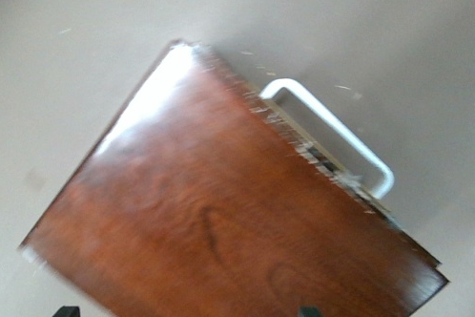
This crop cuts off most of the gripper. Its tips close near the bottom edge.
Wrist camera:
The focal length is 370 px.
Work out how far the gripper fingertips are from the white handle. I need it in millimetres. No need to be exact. About 309 mm.
